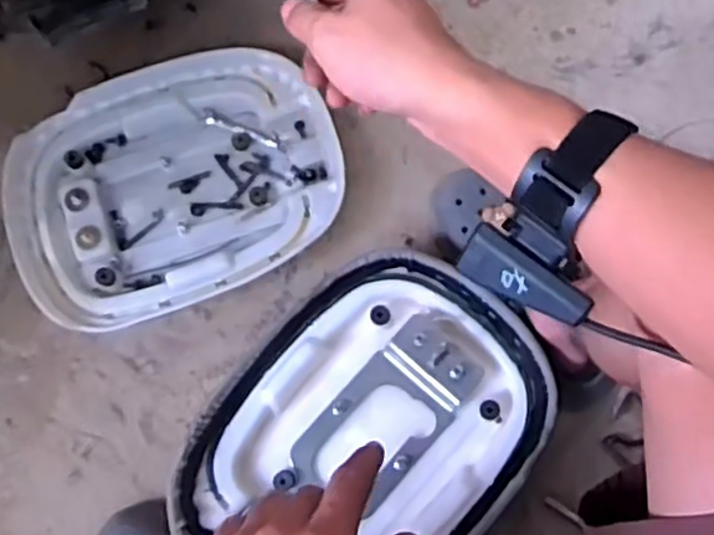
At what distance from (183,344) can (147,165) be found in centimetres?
20.3

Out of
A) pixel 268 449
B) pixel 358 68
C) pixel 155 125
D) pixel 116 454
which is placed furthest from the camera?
pixel 155 125

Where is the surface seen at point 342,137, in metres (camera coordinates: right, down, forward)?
(-0.014, -0.139, 0.856)

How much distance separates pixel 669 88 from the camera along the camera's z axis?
86.7cm

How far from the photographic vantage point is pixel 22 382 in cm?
85.5

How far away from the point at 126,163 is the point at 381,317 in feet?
1.138

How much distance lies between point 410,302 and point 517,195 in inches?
16.66

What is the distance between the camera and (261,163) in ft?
2.901

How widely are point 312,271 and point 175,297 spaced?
144mm

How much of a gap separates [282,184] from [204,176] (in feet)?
0.284

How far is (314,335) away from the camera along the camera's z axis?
0.755 metres

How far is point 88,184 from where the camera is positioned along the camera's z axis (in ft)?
2.896

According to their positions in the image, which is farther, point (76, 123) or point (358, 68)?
point (76, 123)

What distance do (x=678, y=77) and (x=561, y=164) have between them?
0.607 meters

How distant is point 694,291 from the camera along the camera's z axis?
1.063 ft

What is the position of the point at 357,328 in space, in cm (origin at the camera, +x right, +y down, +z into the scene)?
(0.1, 5.9, 76.6)

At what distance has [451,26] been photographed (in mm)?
905

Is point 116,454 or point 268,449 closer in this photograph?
point 268,449

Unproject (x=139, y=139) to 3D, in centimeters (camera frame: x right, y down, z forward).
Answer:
(-23.9, -14.2, 90.9)

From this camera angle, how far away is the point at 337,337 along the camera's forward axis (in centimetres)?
76.0

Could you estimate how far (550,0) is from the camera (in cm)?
89.4

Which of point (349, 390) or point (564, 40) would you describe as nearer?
point (349, 390)

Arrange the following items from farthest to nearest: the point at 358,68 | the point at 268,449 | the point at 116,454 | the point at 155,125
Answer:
1. the point at 155,125
2. the point at 116,454
3. the point at 268,449
4. the point at 358,68
